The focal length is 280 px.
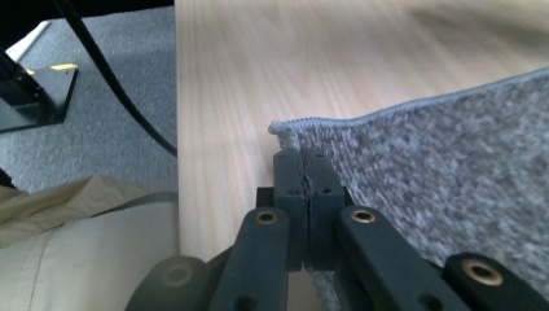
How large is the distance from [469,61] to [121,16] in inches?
66.80

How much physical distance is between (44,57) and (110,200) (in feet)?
4.72

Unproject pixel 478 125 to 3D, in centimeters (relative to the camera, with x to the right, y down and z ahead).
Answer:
(10.2, -1.5, 13.9)

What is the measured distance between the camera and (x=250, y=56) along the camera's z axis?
0.18 meters

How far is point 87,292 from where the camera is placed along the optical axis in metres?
0.15

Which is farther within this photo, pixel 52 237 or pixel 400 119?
pixel 52 237

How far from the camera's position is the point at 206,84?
169 mm

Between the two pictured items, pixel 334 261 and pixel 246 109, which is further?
pixel 246 109

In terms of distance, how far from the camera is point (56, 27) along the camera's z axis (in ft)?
4.60

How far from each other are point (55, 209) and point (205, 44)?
7.24 inches

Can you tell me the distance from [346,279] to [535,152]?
11.3 centimetres

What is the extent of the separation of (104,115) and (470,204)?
119.6 centimetres

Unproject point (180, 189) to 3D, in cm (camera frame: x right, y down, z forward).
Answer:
(-4.3, 1.6, 13.0)

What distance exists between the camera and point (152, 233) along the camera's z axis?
0.19 meters

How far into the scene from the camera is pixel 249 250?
0.06 m

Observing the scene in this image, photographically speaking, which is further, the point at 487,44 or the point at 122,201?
the point at 122,201

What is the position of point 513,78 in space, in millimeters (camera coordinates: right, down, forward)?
(139, -44, 162)

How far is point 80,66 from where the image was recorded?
122.4 centimetres

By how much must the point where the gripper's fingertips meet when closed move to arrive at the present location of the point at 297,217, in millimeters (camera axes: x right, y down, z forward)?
(-2, 11, -32)

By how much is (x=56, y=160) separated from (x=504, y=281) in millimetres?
1186

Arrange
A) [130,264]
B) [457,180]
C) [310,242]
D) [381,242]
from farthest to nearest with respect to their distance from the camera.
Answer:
[130,264]
[457,180]
[310,242]
[381,242]

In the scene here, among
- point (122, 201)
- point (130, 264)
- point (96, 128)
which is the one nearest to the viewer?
point (130, 264)

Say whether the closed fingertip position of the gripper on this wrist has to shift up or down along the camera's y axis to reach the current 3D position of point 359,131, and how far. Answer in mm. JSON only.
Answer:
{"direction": "up", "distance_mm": 19}

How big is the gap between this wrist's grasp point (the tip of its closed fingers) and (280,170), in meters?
0.02

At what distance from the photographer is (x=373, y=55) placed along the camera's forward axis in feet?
0.59

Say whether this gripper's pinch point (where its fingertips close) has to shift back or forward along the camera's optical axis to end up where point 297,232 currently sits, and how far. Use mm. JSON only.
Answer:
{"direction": "back", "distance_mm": 32}

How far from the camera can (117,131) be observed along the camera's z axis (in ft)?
3.31
